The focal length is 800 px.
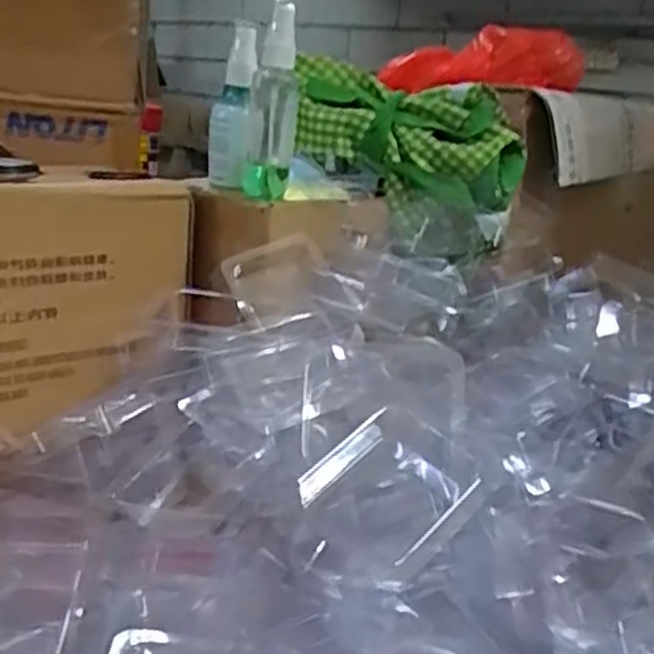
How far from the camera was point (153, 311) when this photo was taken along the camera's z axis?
505 mm

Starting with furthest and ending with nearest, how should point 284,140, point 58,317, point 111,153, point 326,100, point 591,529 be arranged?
1. point 111,153
2. point 326,100
3. point 284,140
4. point 58,317
5. point 591,529

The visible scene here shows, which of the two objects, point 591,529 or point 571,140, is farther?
point 571,140

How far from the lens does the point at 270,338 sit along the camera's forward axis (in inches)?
21.06

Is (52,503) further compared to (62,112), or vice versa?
(62,112)

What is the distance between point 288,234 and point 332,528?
0.23 m

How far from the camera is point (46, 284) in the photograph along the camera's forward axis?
0.54 m

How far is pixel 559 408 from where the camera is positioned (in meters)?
0.55

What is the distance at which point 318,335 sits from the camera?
553 millimetres

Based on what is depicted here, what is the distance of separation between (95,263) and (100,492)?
163mm

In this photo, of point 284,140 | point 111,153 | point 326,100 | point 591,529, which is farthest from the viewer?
point 111,153

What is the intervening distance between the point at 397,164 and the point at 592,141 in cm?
25.8

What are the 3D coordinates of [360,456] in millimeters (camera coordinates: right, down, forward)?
(19, 75, 460)

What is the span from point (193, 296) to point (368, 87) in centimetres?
29.3

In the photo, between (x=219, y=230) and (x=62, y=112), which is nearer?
(x=219, y=230)

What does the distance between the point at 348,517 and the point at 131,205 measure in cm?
26.9

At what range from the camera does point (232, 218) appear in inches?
23.01

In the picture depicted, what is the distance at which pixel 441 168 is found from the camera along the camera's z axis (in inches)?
26.18

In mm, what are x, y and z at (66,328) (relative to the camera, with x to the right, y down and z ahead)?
(-182, 1, 558)

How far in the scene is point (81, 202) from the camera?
21.42 inches

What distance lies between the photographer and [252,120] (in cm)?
60.8

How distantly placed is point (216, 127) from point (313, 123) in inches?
3.98

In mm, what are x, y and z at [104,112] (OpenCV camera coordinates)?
(-211, -203, 763)
